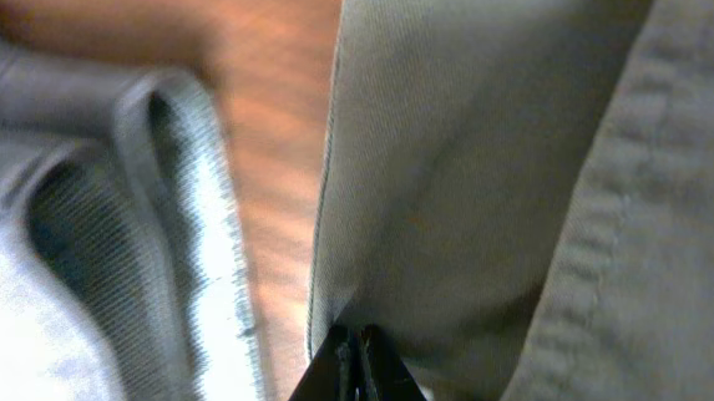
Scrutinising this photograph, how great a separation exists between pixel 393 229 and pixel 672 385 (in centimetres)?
5.9

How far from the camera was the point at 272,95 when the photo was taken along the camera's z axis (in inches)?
3.24

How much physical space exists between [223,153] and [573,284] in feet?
0.252

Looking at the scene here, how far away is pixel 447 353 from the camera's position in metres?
0.087

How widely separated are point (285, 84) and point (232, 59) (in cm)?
1.3

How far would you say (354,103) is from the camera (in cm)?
7.6

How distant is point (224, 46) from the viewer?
83mm

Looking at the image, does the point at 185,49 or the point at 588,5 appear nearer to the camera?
the point at 588,5

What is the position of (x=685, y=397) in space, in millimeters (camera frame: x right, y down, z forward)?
(61, 36, 73)

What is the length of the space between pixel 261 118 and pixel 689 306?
88 millimetres

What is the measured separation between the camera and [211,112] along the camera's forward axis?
8.8cm

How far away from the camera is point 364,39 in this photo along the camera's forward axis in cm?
7.2

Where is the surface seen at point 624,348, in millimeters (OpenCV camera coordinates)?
(51, 28, 76)

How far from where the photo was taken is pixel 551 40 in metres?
0.066

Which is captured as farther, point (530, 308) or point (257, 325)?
point (257, 325)

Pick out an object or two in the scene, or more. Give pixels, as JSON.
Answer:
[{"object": "khaki fabric", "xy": [479, 166]}]

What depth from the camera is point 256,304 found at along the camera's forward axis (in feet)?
0.330
